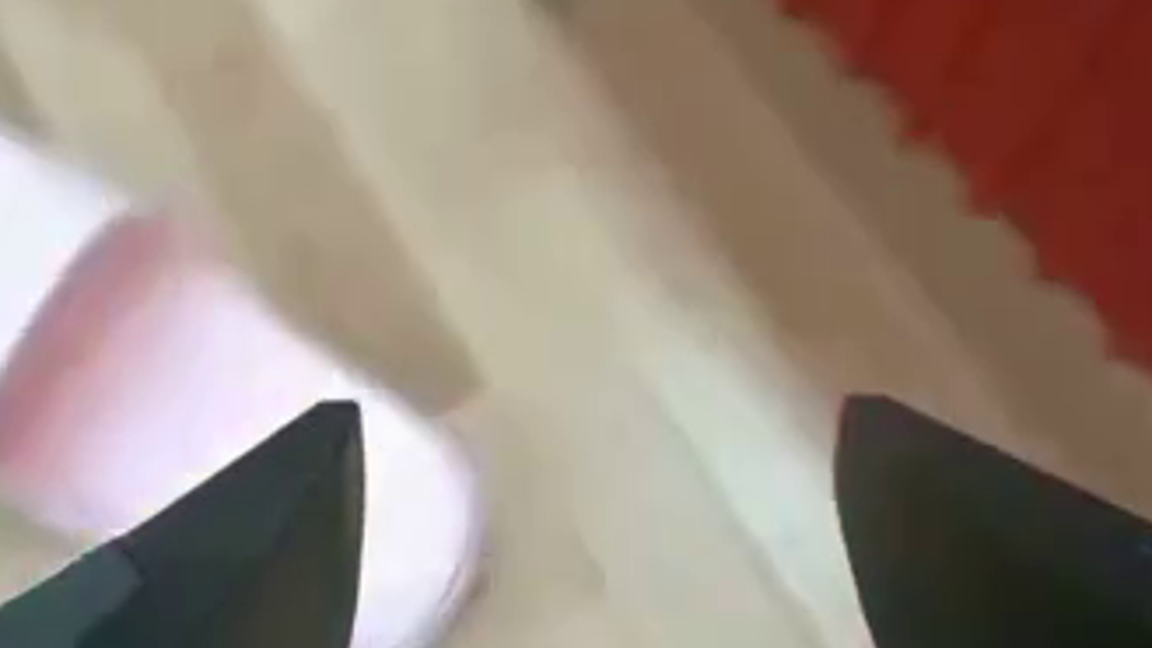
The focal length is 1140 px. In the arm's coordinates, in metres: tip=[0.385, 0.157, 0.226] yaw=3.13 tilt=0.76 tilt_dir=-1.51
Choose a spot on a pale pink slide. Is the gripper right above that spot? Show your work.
Pale pink slide: at (54, 341)
Going straight down, the gripper lands at: (587, 628)
Gap right in the image ≈ -0.162 m
Gap up in the image ≈ 0.081 m
Image right, in the arm's axes = (cos(yaw), sin(yaw)) = (cos(3.13), sin(3.13)) = (-1.000, 0.012)
Image up, in the arm's axes = (-sin(yaw), cos(yaw)) = (-0.012, -1.000)
Move = gap right * image right + gap up * image up = -0.162 * (-1.000, 0.012) + 0.081 * (-0.012, -1.000) = (0.161, -0.083) m
New position = tip + move = (0.385, 0.157) + (0.161, -0.083) = (0.546, 0.074) m
Distance to move = sqrt(0.161^2 + (-0.083)^2) = 0.181 m
Lined up (within 0.02 m)? 0.181 >= 0.02, so no
